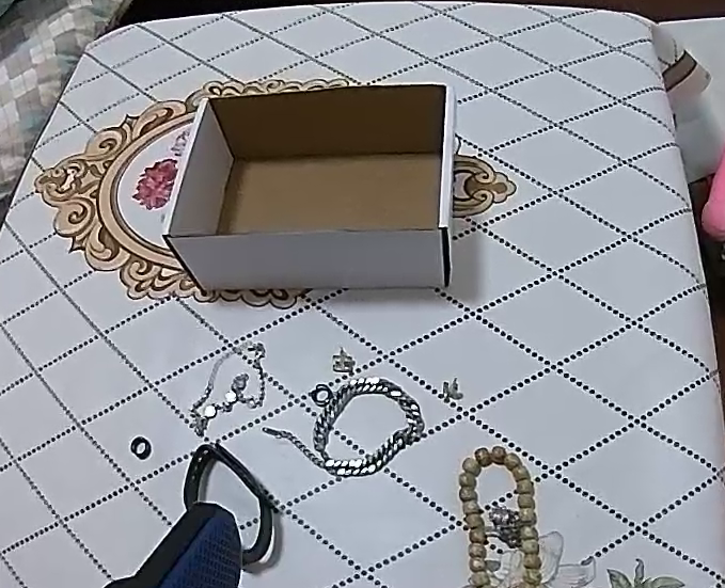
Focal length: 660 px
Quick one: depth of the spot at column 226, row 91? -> 0.555 metres
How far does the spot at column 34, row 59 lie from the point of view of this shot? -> 0.609 metres
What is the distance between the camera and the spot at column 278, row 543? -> 0.373 metres
